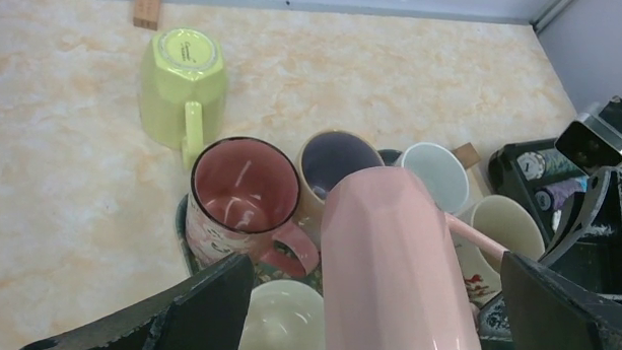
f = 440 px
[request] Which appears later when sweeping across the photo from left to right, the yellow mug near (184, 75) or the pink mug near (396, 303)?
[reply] the pink mug
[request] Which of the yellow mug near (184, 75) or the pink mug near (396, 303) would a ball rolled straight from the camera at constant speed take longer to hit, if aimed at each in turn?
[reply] the yellow mug
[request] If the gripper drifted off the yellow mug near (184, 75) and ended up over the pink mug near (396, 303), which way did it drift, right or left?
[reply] right
